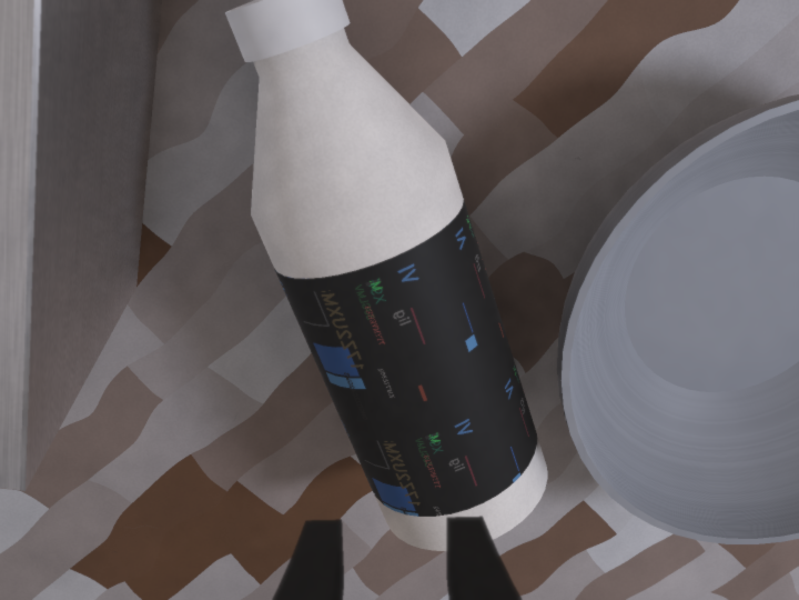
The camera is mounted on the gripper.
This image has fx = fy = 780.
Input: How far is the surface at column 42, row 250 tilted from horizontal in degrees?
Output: 90 degrees
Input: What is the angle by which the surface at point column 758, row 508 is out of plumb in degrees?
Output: 21 degrees
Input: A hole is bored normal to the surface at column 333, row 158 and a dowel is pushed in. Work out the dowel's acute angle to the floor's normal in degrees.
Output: 27 degrees
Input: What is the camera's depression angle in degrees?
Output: 65 degrees
